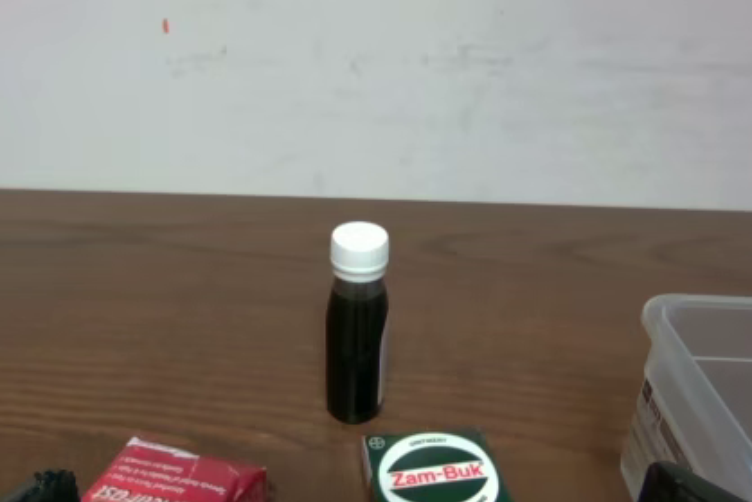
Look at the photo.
Give me the width of the white cap, please.
~2.8 cm

Depth estimate for the white cap, please.
~29.0 cm

